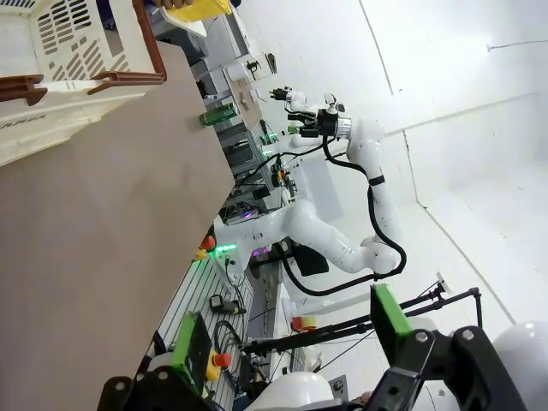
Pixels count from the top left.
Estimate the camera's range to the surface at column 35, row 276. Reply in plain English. Depth: 28.5 cm.
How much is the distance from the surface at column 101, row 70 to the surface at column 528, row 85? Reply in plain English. They're about 601.6 cm apart.
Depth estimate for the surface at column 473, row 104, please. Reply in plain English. 405.8 cm from the camera.
